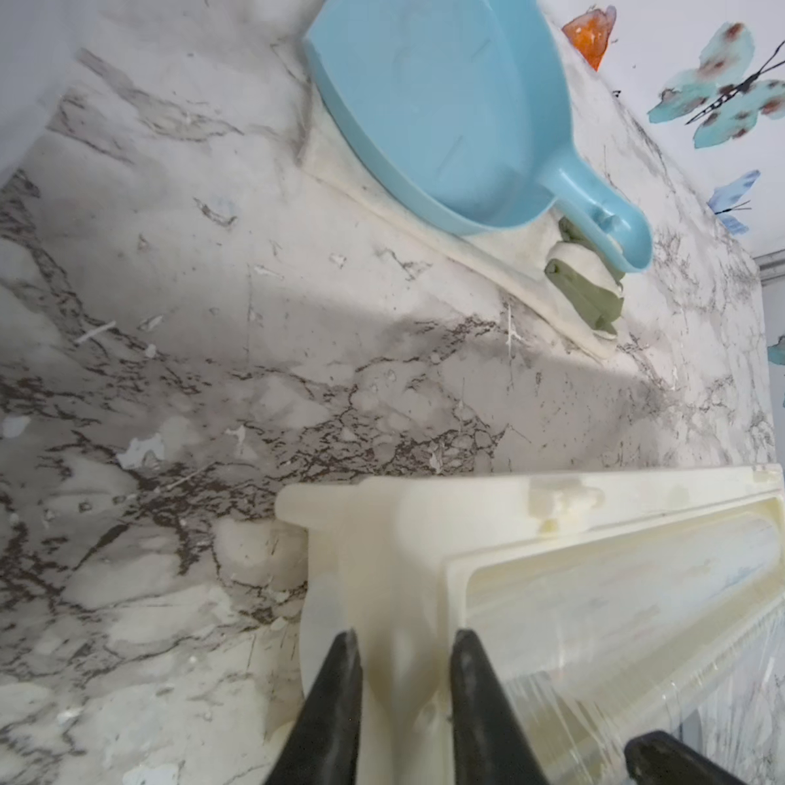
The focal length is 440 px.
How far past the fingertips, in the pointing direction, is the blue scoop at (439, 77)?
The approach depth from the fingertips to the blue scoop is about 7.3 in.

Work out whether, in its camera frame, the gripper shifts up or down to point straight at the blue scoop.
In the camera picture, the vertical way to aim at the blue scoop is up.

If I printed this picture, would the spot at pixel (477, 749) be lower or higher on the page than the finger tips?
The spot at pixel (477, 749) is lower in the picture.

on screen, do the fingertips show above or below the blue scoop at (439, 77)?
In the camera image, the fingertips are below the blue scoop at (439, 77).

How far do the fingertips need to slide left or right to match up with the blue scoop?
The arm's lateral step to align the jaws with the blue scoop is 0.8 in to the right.

